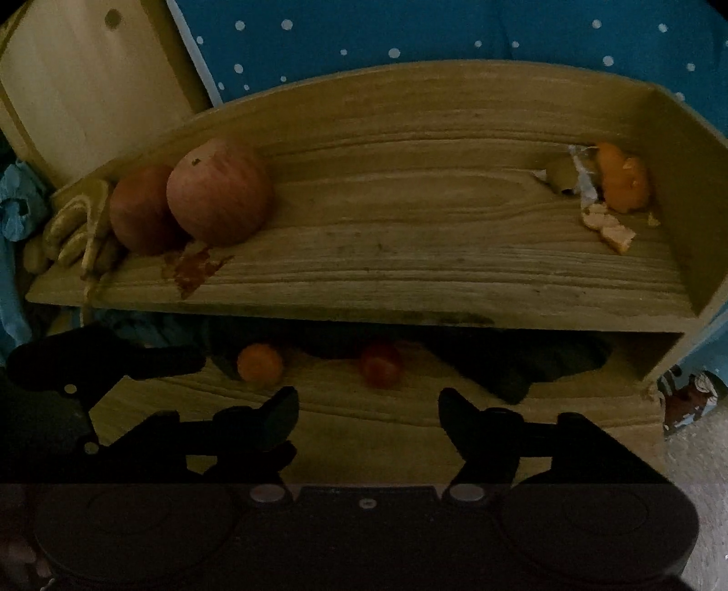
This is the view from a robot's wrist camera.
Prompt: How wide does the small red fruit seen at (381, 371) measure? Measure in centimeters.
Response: roughly 2.4 cm

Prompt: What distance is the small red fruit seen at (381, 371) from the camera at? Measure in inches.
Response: 7.2 in or so.

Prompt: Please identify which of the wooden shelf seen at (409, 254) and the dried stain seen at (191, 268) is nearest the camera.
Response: Pretty sure it's the wooden shelf.

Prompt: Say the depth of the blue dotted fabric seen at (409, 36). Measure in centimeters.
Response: It's roughly 14.0 cm from the lens.

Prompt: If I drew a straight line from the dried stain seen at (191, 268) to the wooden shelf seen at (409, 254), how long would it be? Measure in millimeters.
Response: Estimated: 137 mm.

